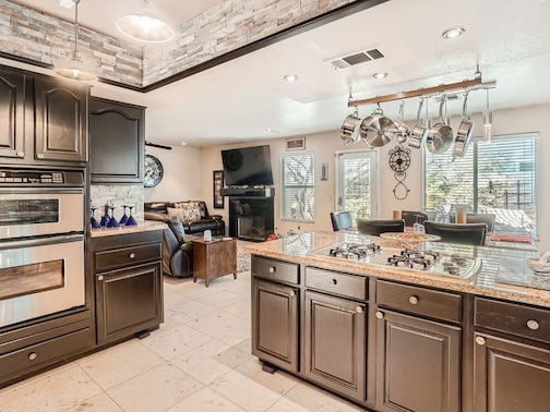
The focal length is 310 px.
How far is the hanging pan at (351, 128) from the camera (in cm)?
285.4
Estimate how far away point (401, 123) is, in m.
2.838
